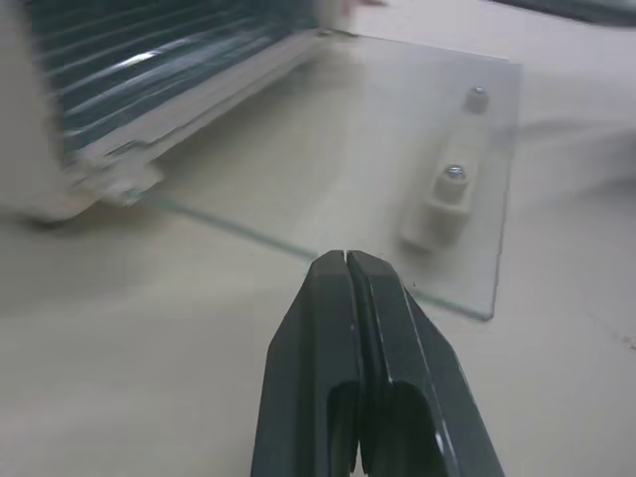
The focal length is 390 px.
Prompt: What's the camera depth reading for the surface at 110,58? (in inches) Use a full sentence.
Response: In camera coordinates, the surface at 110,58 has a depth of 7.3 inches.

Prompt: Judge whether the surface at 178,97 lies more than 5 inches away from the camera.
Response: Yes.

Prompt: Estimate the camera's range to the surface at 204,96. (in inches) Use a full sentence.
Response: By my estimate, the surface at 204,96 is 7.3 inches from the camera.

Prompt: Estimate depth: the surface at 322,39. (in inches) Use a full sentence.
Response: By my estimate, the surface at 322,39 is 11.5 inches from the camera.

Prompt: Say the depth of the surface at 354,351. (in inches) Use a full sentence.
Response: The surface at 354,351 is at a depth of 2.4 inches.

